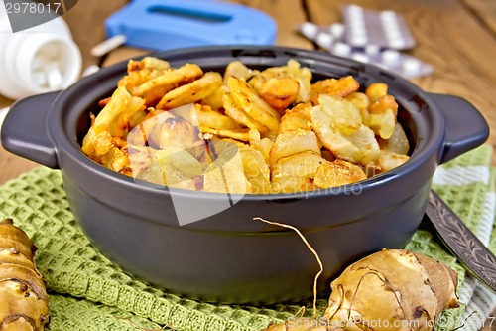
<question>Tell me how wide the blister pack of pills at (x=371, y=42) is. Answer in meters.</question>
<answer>0.041</answer>
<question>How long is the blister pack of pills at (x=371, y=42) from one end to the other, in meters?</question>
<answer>0.106</answer>
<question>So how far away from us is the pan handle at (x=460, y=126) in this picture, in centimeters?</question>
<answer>52.1</answer>
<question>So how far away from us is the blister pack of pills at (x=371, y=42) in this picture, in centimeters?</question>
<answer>82.8</answer>
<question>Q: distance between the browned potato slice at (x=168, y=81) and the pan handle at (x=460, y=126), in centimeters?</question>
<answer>14.7</answer>
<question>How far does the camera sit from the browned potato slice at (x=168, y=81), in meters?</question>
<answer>0.518</answer>
